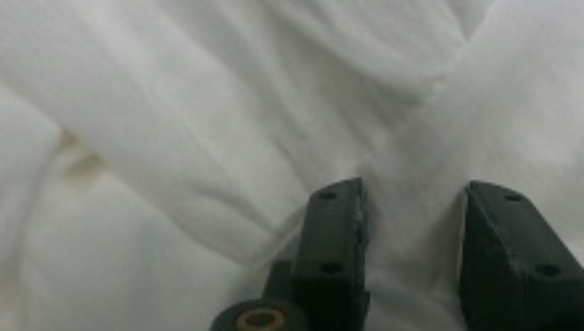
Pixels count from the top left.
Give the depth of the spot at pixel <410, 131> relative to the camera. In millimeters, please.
134 millimeters

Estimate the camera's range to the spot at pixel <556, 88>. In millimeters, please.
140 millimeters

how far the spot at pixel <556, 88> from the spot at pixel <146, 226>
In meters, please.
0.11 meters

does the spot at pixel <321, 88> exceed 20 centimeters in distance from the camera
no

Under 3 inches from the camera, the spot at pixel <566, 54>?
no

